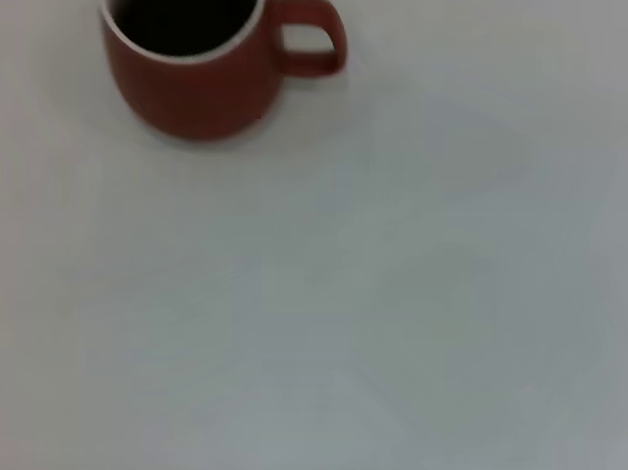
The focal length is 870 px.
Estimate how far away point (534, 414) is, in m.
0.48
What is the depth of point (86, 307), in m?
0.48
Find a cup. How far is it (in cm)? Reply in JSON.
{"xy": [188, 89], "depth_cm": 43.9}
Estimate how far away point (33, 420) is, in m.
0.47
